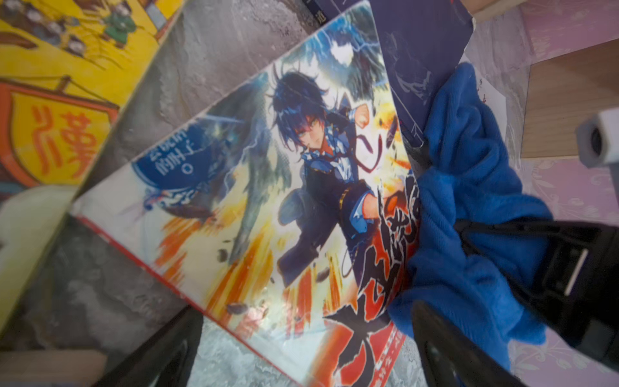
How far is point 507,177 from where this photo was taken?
0.538ft

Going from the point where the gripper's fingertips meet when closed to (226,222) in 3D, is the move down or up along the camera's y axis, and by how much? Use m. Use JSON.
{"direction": "up", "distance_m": 0.038}

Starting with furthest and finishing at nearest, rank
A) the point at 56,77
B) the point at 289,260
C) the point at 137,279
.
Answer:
the point at 289,260 > the point at 137,279 > the point at 56,77

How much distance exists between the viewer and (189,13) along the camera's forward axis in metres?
0.092

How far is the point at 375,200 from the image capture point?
142 mm

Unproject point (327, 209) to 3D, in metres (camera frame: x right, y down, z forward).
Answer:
(0.011, 0.010, 0.120)

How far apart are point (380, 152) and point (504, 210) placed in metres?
0.099

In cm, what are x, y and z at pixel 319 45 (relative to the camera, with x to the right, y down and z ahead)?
(0.6, -6.8, 10.8)

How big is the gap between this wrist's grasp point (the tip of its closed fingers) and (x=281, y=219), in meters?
0.040

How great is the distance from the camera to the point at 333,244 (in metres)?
0.124

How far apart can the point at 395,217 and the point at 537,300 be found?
0.328 ft

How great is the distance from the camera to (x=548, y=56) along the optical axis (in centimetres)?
52.3

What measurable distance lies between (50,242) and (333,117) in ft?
0.383

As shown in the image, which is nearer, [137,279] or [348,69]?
[137,279]

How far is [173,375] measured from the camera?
3.17 inches

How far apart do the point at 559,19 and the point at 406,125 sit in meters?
0.595

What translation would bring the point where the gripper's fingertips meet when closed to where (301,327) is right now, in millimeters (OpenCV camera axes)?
(-3, 18, 20)

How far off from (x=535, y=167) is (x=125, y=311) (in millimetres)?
842

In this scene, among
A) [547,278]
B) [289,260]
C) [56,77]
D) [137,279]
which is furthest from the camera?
[547,278]

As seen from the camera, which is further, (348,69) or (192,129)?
(348,69)

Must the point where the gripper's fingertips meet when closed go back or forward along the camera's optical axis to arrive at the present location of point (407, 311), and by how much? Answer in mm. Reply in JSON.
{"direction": "forward", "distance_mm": 44}

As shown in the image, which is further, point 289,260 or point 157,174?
point 289,260

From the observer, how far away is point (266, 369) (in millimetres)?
120

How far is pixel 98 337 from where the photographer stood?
79mm

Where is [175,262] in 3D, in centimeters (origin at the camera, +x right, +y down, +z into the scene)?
(-4.9, 2.5, 8.1)

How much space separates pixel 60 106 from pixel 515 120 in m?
0.602

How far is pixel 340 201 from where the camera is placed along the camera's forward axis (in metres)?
0.126
